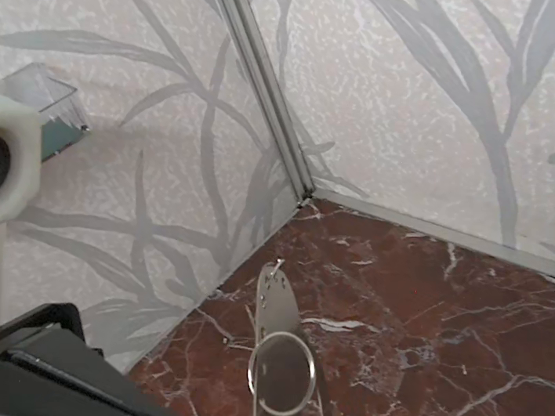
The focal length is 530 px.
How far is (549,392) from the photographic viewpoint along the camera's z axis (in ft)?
1.755

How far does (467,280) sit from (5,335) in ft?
1.991

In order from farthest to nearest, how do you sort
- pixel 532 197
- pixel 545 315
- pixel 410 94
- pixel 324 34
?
pixel 324 34 > pixel 410 94 > pixel 532 197 > pixel 545 315

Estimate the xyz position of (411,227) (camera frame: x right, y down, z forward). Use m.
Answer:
(0.197, 0.028, 0.795)

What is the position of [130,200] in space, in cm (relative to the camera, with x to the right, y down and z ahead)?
(-22.6, -1.1, 80.2)

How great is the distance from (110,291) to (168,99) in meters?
0.291

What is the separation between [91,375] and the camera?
15.3 centimetres

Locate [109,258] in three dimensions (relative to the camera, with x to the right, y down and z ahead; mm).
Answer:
(-258, 73, 801)

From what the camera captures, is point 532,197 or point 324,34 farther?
point 324,34

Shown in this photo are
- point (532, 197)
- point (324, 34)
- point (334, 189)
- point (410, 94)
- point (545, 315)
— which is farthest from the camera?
point (334, 189)

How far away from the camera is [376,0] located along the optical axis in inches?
25.63

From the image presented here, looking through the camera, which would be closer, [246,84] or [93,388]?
[93,388]

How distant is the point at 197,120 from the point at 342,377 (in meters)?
0.437

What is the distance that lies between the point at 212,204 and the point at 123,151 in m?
0.183

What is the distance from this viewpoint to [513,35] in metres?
0.552

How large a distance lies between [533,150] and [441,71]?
135 mm

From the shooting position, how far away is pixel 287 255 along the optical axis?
847 millimetres

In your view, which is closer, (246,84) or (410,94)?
(410,94)

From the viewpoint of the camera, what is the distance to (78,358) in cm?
16.1

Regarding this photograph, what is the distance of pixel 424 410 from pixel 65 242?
0.522 meters

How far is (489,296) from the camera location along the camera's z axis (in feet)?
2.131

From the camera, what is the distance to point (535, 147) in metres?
0.610

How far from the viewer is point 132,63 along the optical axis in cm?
75.8
